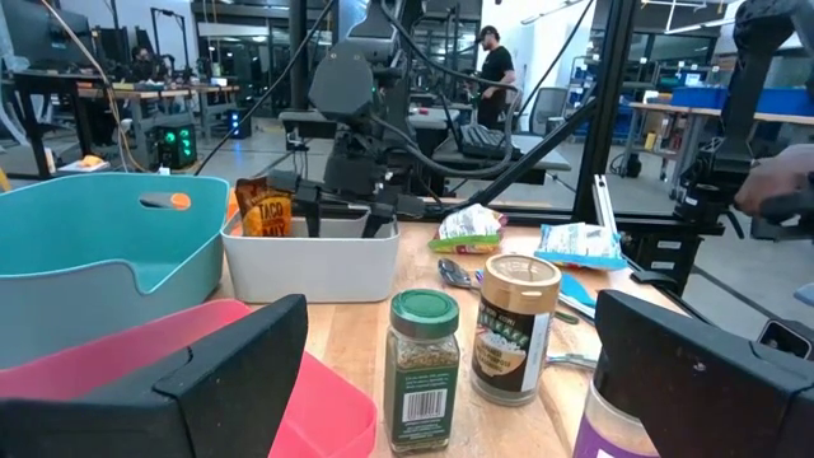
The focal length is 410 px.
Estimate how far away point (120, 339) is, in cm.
27.9
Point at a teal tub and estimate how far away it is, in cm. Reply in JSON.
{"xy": [103, 242], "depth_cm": 49.1}
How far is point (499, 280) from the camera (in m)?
0.30
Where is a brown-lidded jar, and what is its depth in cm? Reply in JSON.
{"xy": [515, 330], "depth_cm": 30.4}
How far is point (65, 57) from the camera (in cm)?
358.6
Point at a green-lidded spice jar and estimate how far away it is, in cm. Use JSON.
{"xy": [420, 370], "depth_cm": 25.5}
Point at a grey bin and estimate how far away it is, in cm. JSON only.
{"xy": [312, 260], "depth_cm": 43.6}
